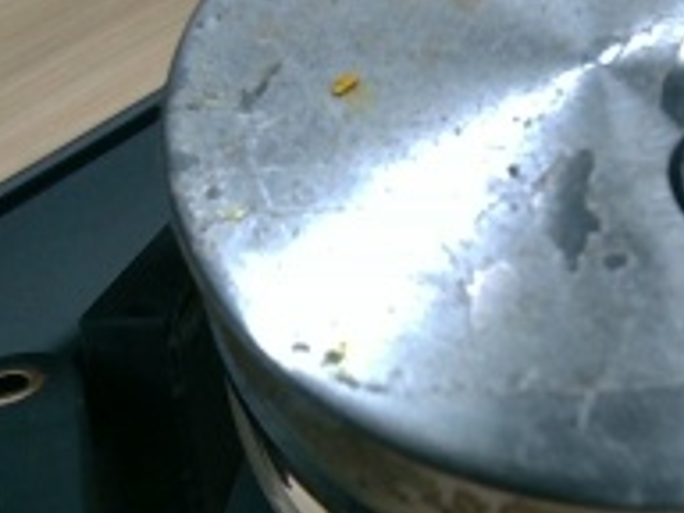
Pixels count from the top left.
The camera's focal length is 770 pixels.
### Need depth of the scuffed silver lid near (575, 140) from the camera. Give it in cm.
6.5

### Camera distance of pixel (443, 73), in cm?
7.0

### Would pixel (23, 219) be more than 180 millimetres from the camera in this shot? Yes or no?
Yes

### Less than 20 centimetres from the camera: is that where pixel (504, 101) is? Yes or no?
Yes

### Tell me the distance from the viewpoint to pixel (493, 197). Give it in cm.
6.3

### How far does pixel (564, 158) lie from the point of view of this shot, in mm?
64

